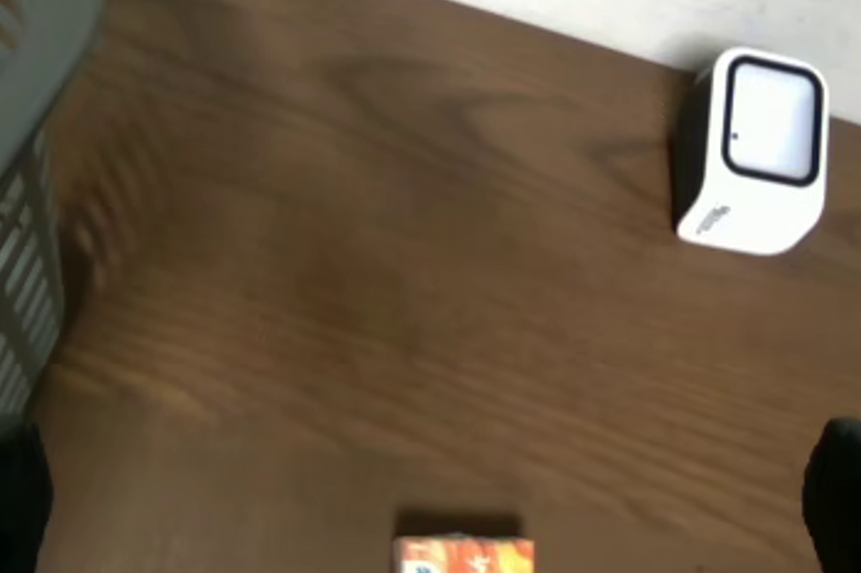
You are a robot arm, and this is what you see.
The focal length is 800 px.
> When the white barcode scanner is dragged toward the photo's centre, which side of it trails, left or right?
Right.
> Would the white barcode scanner mostly fit inside a crop of the image's left half?
No.
